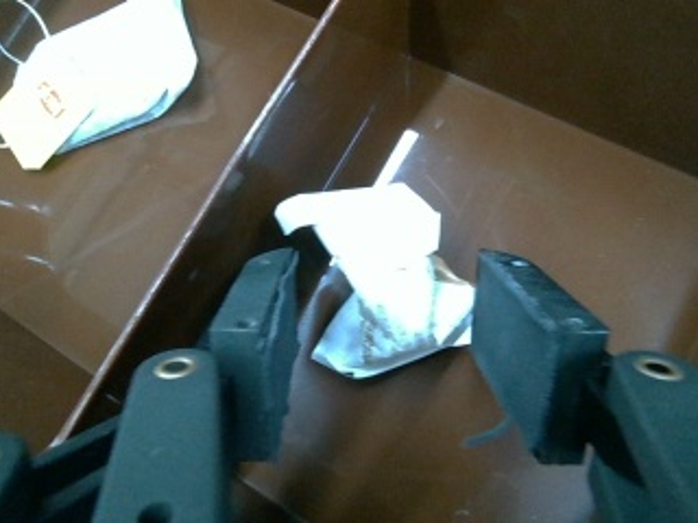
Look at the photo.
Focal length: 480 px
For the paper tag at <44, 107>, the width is 30 mm.
